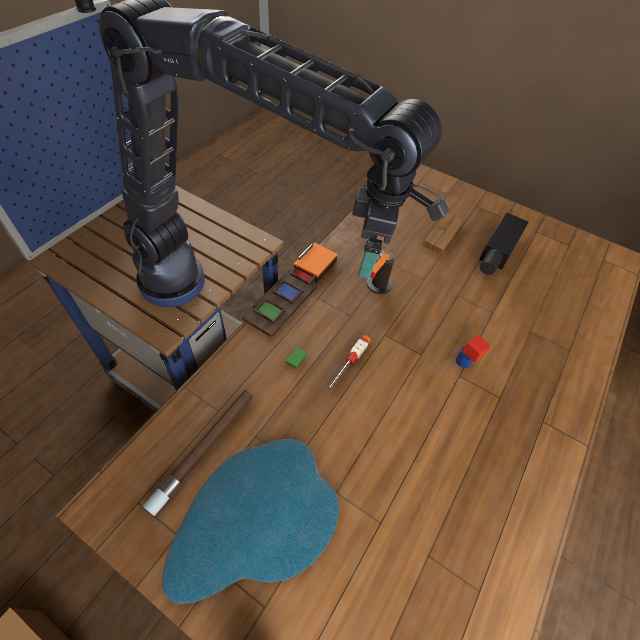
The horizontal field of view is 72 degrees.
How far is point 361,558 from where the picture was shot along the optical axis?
104.2 cm

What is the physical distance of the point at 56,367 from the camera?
212.8 centimetres

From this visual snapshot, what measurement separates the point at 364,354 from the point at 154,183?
0.760m

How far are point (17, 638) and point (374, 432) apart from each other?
125.2 centimetres

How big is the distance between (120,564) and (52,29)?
4.408ft

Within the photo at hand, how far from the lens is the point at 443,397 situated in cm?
130.6

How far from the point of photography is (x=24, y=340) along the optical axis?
7.239ft

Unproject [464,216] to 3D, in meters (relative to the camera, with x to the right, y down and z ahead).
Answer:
(0.588, -0.421, 1.801)

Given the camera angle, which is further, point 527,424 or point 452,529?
point 527,424

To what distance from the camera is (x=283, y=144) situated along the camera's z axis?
334.3 centimetres

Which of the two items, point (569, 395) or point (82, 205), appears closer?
point (569, 395)

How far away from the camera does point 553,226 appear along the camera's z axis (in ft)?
5.889

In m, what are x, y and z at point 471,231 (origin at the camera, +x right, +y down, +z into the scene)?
(0.599, -0.350, 1.749)

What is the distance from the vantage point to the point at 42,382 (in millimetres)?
2077

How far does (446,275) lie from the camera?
1600mm

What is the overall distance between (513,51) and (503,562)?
8.279 ft

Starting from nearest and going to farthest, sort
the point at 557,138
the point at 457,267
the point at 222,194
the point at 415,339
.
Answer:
the point at 415,339 < the point at 457,267 < the point at 557,138 < the point at 222,194

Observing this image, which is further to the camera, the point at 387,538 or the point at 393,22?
the point at 393,22

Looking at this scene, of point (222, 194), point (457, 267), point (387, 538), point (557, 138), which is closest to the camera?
point (387, 538)

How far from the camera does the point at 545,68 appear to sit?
237.7cm

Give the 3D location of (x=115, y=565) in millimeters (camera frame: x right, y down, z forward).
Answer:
(-465, 558, 1006)

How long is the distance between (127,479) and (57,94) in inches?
42.30

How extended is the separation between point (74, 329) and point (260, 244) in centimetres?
132.5
